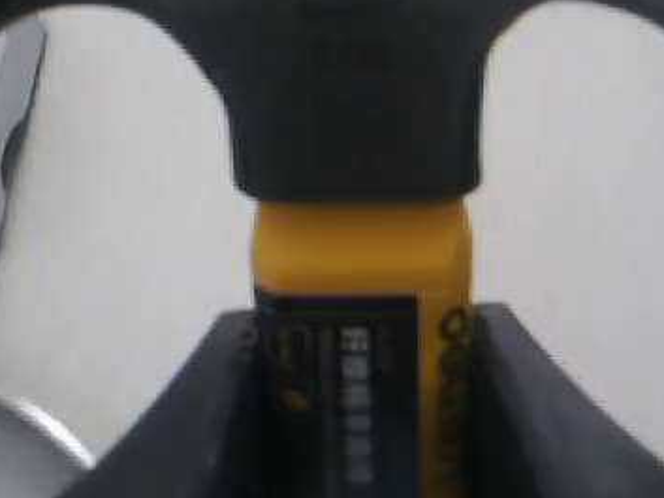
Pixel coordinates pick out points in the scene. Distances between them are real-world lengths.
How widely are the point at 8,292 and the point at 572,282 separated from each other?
17.4cm

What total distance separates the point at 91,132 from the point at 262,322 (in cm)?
21.3

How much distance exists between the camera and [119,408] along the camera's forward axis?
0.293 metres

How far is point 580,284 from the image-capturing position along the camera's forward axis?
265 mm

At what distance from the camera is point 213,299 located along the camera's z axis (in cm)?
28.7

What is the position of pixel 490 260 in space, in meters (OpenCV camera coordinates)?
(0.046, 0.003, 0.270)

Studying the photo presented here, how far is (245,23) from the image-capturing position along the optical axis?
79mm

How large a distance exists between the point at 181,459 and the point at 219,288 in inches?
8.00

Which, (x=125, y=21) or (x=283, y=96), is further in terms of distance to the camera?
(x=125, y=21)

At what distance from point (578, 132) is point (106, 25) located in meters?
0.151

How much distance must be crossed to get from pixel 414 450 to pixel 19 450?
0.722 ft

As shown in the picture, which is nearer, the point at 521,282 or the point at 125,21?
the point at 521,282

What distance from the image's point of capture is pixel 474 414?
0.103 metres

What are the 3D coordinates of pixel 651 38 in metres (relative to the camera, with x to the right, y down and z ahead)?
(0.091, -0.060, 0.257)

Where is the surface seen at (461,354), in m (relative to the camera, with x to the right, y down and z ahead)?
(0.014, 0.011, 0.100)

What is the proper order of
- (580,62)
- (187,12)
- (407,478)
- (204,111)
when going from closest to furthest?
(187,12) → (407,478) → (580,62) → (204,111)

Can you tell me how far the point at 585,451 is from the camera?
0.272ft

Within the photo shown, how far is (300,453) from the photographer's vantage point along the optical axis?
0.102m

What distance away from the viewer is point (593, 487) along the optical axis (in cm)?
7.7

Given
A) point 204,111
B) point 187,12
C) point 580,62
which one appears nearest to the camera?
point 187,12

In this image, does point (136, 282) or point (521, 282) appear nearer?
point (521, 282)

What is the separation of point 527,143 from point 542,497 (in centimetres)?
20.0

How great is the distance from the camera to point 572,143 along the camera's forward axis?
0.865ft
